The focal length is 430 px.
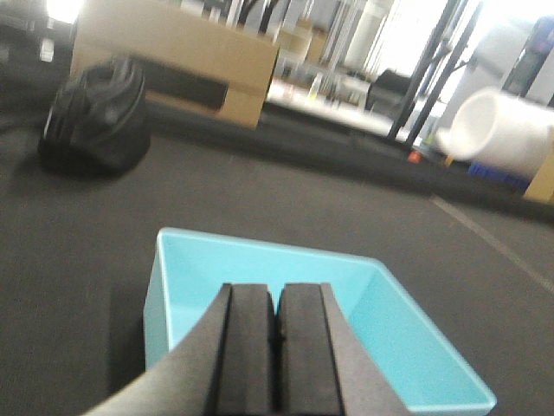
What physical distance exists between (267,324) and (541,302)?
1.111 meters

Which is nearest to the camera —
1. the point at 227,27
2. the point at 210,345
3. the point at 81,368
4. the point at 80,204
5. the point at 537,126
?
the point at 210,345

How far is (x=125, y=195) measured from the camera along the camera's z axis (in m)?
0.750

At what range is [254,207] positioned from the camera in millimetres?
901

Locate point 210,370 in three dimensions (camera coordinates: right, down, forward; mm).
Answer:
(-10, 34, 80)

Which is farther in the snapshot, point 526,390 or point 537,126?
point 537,126

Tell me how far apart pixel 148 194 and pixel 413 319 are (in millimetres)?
492

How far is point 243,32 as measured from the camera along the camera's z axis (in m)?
1.060

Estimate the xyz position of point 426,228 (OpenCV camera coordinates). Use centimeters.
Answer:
(46.1, 11.0, 122.9)

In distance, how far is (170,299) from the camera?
0.517 metres

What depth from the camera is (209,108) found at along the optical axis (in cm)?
122.8

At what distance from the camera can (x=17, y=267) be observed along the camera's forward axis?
503mm

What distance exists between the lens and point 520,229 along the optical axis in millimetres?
1609

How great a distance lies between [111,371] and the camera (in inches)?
16.24

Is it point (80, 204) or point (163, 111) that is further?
point (163, 111)

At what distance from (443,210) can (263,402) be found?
5.073 feet

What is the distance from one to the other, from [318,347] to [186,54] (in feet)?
3.760

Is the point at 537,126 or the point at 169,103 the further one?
the point at 537,126

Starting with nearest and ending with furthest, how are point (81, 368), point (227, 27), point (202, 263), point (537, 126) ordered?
1. point (81, 368)
2. point (202, 263)
3. point (227, 27)
4. point (537, 126)

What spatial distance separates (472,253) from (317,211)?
1.542ft

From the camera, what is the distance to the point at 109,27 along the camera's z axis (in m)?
1.071

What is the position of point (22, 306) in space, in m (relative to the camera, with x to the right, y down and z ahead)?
(-0.253, 0.121, 0.451)

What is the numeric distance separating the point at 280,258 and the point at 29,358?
0.959 ft
